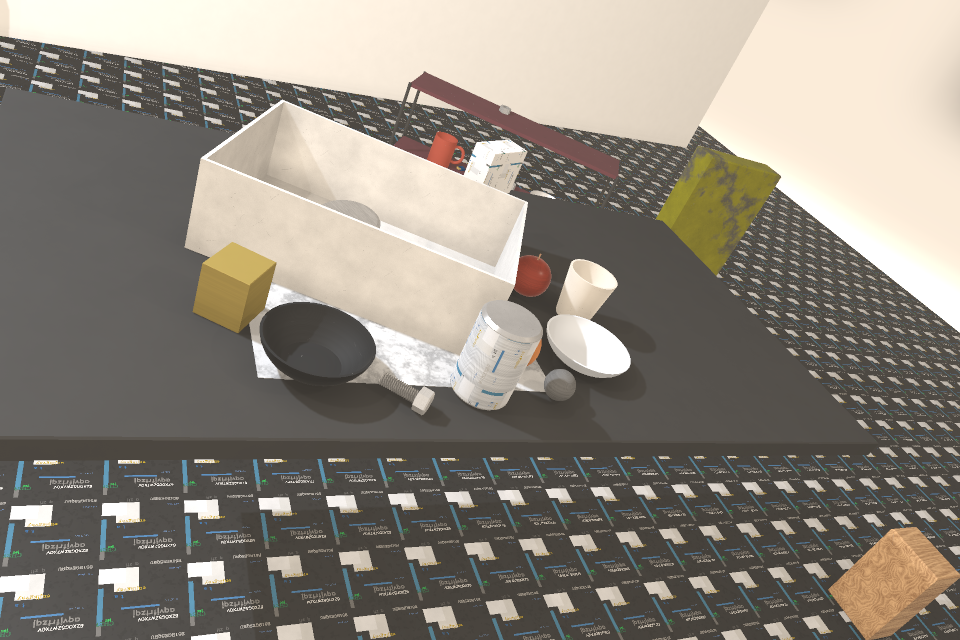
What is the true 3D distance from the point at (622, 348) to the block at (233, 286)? 532 millimeters
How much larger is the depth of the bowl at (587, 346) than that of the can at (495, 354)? 244 millimeters
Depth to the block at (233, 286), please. 749 millimeters
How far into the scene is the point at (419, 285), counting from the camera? 854 millimeters
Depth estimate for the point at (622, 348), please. 1012 millimeters
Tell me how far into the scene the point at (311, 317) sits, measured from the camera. 808 millimeters
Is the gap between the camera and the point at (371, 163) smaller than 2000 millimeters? yes
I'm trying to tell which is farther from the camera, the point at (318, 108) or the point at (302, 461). the point at (318, 108)
